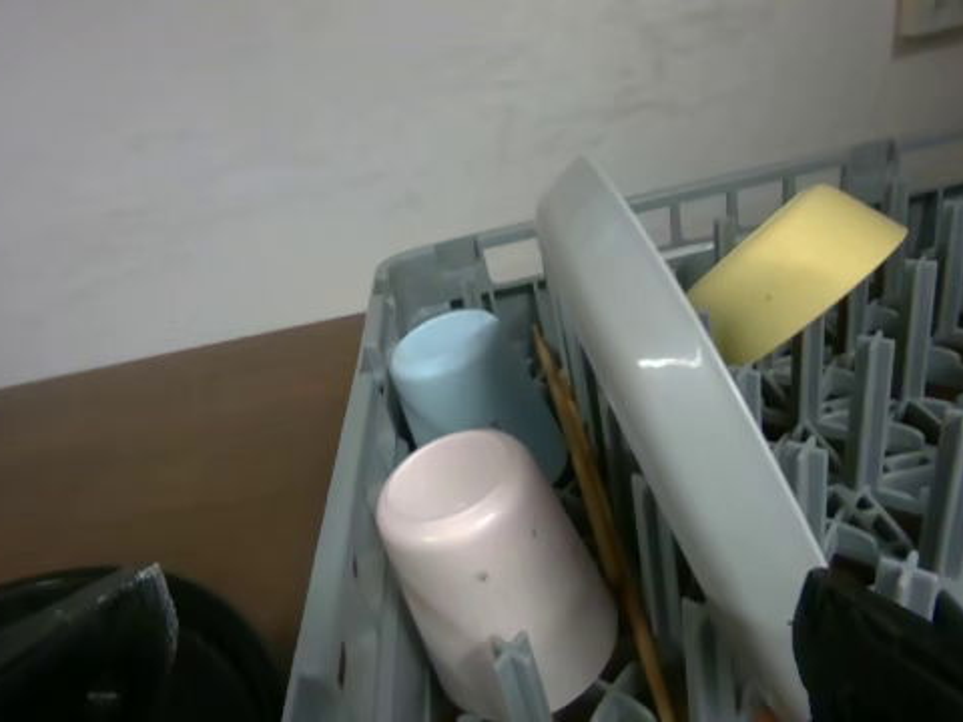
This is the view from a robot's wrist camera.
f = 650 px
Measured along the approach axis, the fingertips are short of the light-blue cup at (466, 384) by 19.4 cm.
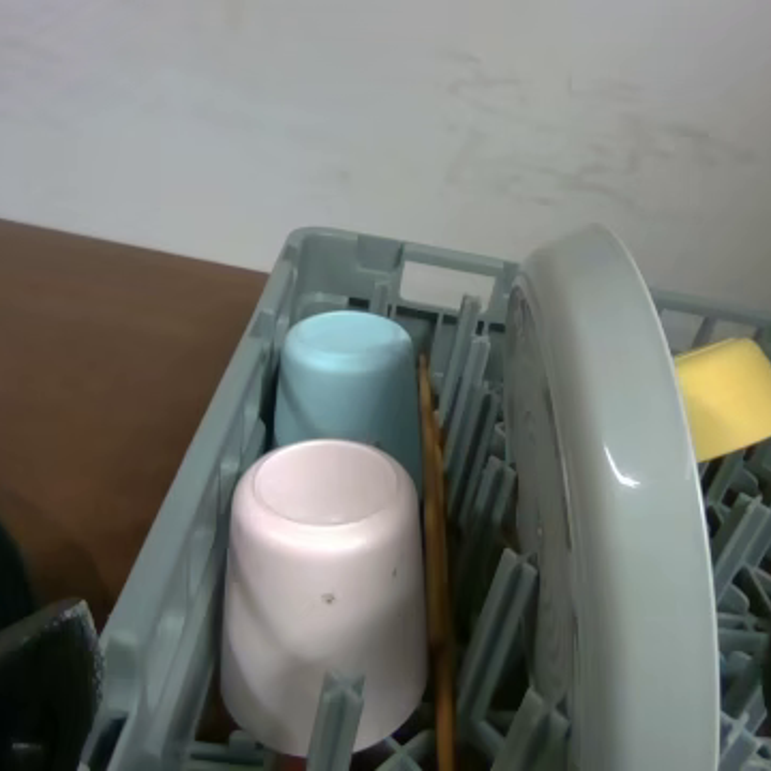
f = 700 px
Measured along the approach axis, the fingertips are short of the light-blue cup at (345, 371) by 19.3 cm.
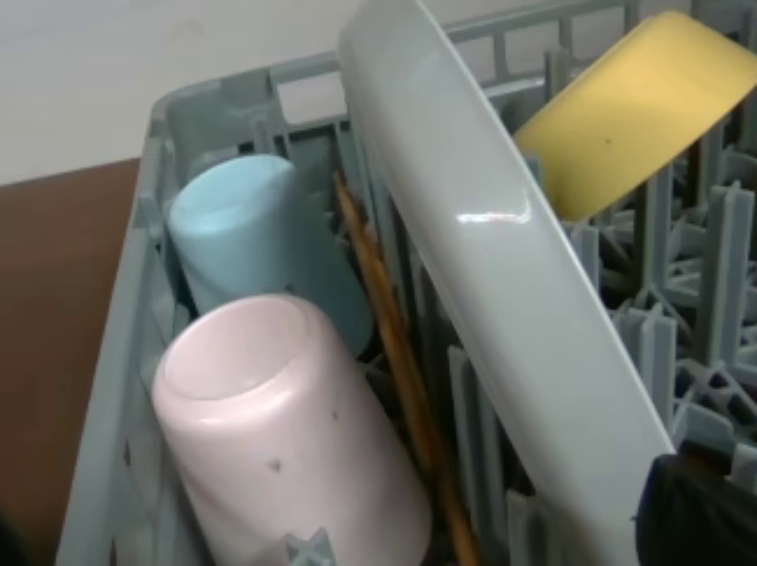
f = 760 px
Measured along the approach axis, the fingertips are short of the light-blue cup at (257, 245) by 19.3 cm.
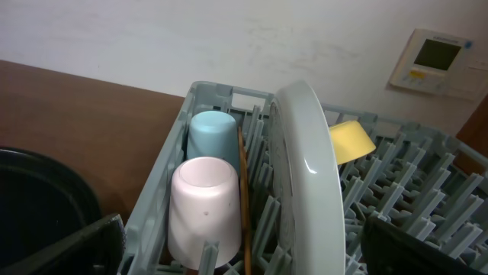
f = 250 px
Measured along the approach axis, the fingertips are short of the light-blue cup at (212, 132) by 19.3 cm.
